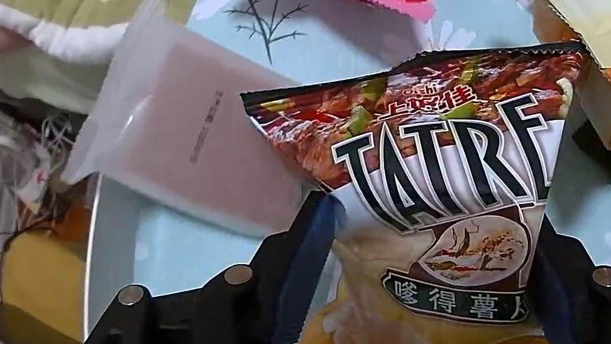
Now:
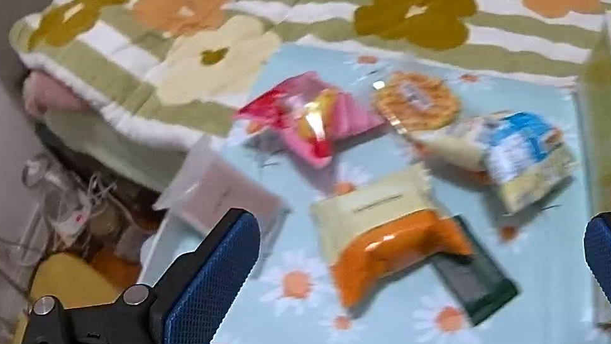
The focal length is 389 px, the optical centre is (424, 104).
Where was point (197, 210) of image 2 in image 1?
[154, 163]
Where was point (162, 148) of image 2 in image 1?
[105, 59]
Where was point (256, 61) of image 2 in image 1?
out of view
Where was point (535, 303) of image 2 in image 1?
out of view
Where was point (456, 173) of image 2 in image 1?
hidden
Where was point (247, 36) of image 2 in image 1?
out of view
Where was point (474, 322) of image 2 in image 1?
out of view
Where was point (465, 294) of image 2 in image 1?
out of view
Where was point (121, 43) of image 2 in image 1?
out of view
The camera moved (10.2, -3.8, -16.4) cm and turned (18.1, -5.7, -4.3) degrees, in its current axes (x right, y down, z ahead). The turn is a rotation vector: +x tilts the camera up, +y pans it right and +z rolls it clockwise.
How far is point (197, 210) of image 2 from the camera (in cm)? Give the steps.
Match in image 1: (154, 163)
Lens distortion: too large to triangulate
Depth ~ 27.5 cm
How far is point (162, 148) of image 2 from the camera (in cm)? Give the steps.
Match in image 1: (105, 59)
Lens distortion: too large to triangulate
Depth ~ 57.9 cm
